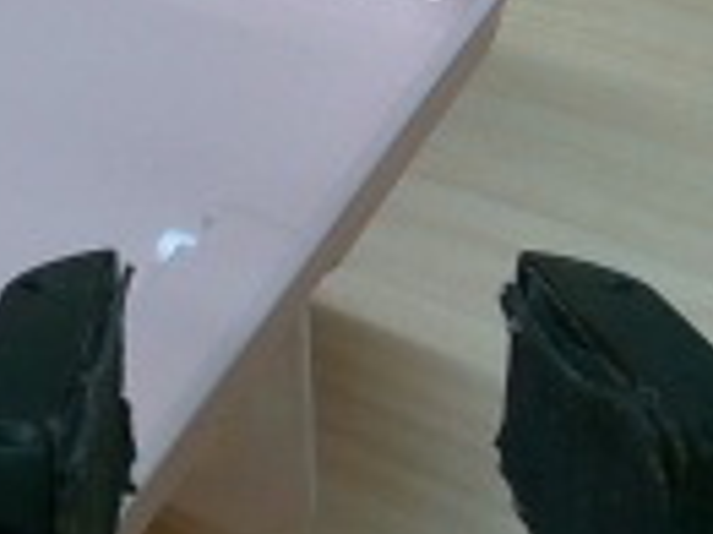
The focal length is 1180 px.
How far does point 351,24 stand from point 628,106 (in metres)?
0.110

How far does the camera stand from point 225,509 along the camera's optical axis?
23.0 cm

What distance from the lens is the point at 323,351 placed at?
0.255 m

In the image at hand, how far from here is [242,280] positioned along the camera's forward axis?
0.511 feet

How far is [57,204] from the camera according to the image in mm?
174

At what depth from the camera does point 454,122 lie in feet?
0.939

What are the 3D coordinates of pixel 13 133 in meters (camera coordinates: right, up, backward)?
(-0.055, 0.021, -0.183)

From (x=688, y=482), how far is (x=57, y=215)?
0.391 ft

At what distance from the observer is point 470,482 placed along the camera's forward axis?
238 mm

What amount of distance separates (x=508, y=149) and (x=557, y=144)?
11 millimetres

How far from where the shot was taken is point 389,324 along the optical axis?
0.258m

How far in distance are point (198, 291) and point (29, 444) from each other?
0.085m

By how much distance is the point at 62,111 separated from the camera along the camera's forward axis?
18.6 cm

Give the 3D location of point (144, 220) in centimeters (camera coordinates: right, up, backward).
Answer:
(-3.1, 0.7, -17.2)

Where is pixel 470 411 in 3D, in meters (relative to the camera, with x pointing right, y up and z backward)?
(0.023, -0.030, -0.246)

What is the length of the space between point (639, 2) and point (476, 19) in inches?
5.87

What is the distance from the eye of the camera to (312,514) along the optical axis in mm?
234
